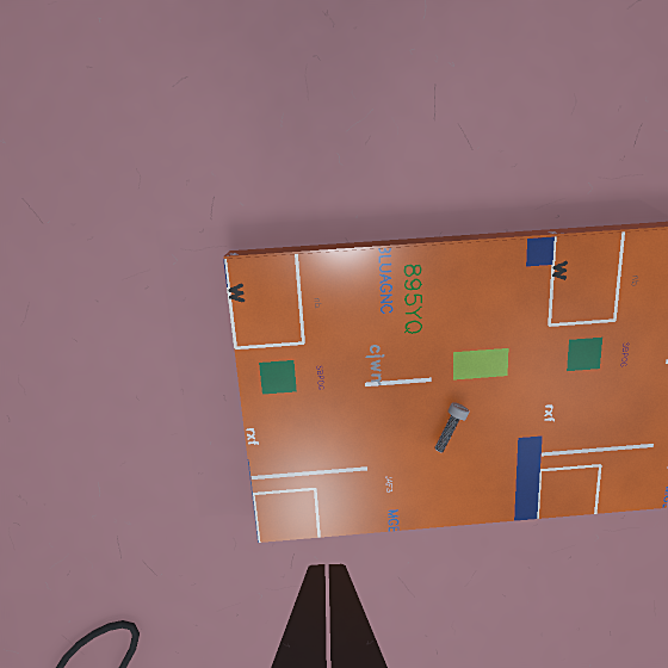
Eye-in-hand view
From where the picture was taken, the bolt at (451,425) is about 25.6 cm away.
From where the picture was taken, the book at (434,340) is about 25.0 cm away.
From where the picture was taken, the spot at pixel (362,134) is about 24.1 cm away.
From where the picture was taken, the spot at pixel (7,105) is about 23.0 cm away.
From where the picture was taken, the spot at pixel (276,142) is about 24.0 cm away.
